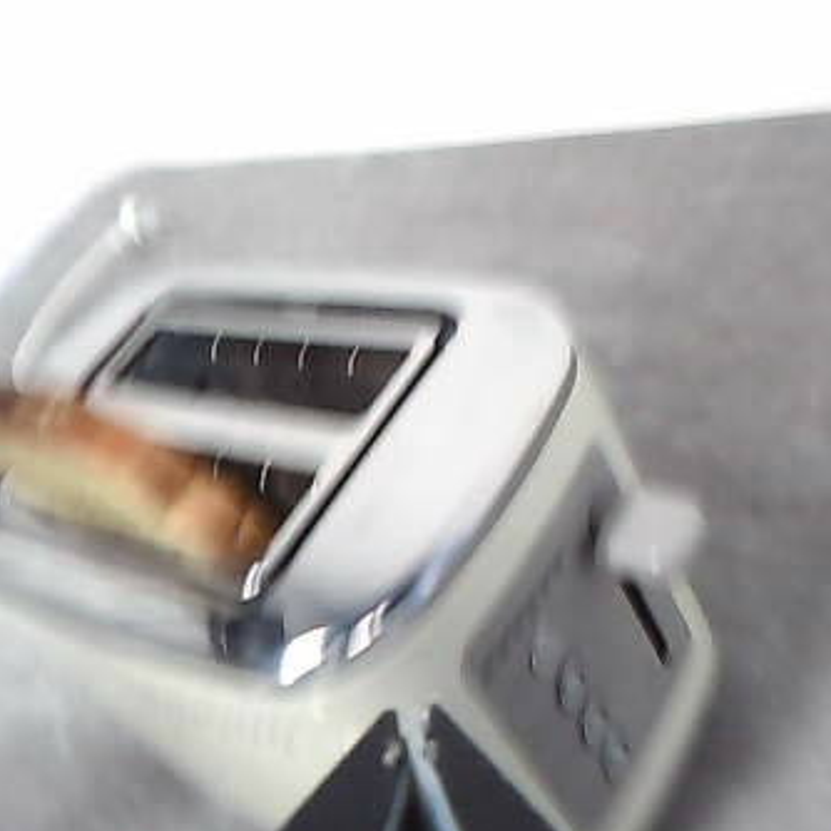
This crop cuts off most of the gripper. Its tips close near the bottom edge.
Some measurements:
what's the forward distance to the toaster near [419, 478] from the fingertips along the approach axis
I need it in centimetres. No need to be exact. That'd be 18 centimetres.
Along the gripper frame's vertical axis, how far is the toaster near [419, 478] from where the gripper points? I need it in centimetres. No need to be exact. Move the gripper 3 centimetres down.
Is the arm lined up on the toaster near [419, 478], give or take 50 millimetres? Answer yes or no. yes
